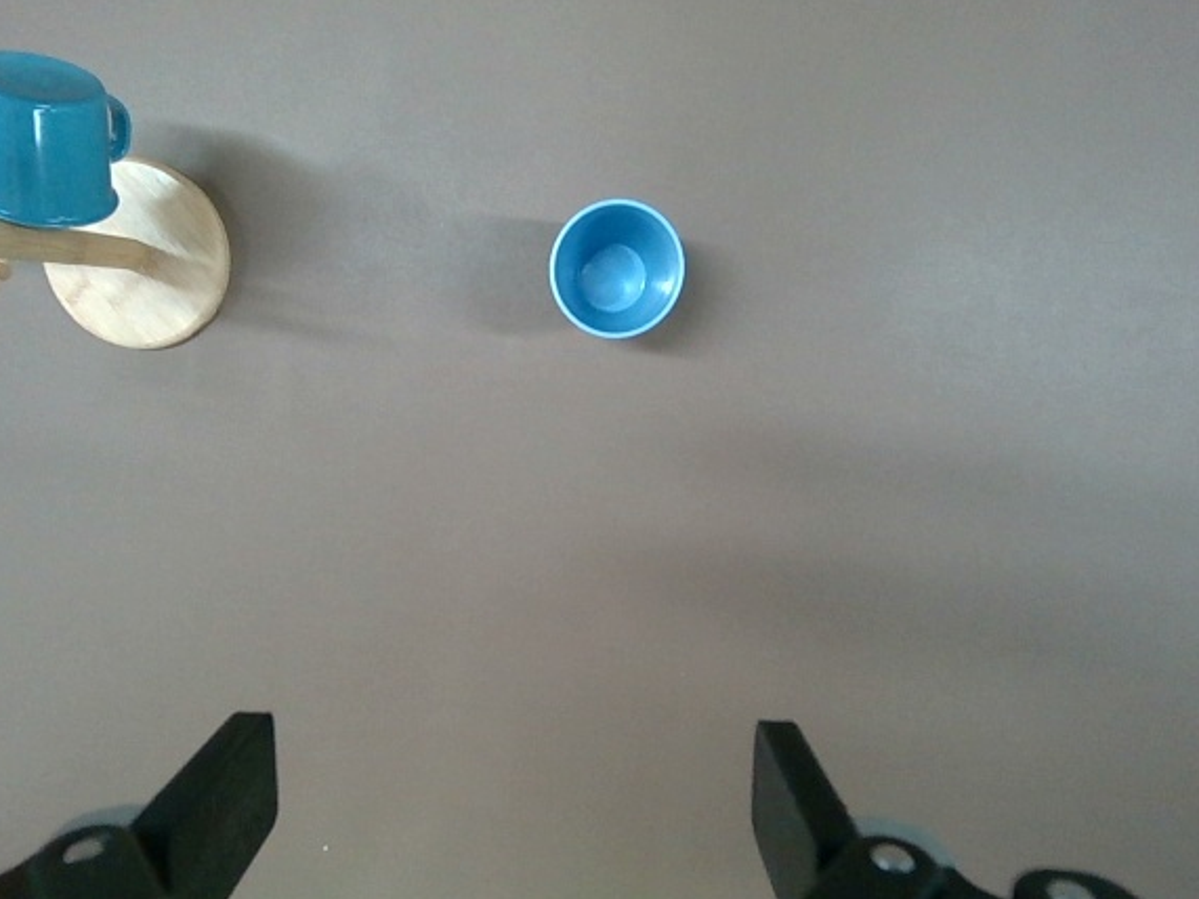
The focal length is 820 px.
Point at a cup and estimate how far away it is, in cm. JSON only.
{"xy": [45, 129], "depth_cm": 41.5}
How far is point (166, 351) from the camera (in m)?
0.591
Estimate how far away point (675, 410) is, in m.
0.592
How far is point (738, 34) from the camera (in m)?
0.546
